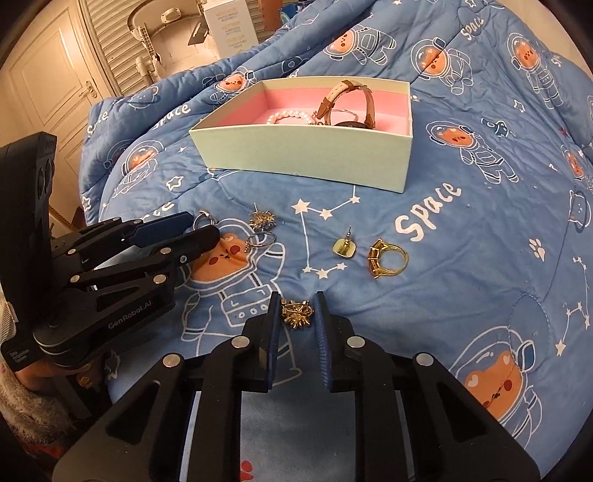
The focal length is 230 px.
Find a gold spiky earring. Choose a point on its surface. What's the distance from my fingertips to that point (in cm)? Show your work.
Where the fingertips would meet: pixel (297, 302), depth ≈ 12.9 cm
Gold spiky earring: pixel (296, 314), depth ≈ 11.6 cm
Ahead = object depth - fingertip depth = 11.6 - 12.9 = -1.3 cm
Right of the fingertips ≈ -0.1 cm
Down from the fingertips ≈ 0.3 cm
Straight-line distance = √(ahead² + right² + down²) = √((-1.3)² + (-0.1)² + 0.3²) = 1.3 cm
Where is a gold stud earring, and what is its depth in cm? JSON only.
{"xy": [344, 247], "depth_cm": 14.0}
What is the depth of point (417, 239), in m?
0.132
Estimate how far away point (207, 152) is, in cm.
20.5
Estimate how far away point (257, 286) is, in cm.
13.2
